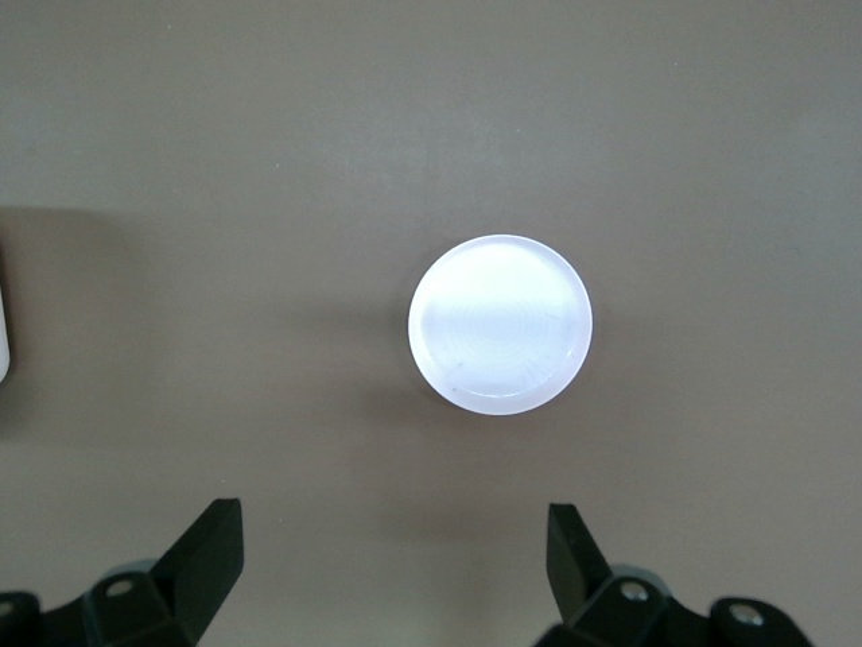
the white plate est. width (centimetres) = 19
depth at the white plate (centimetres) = 54
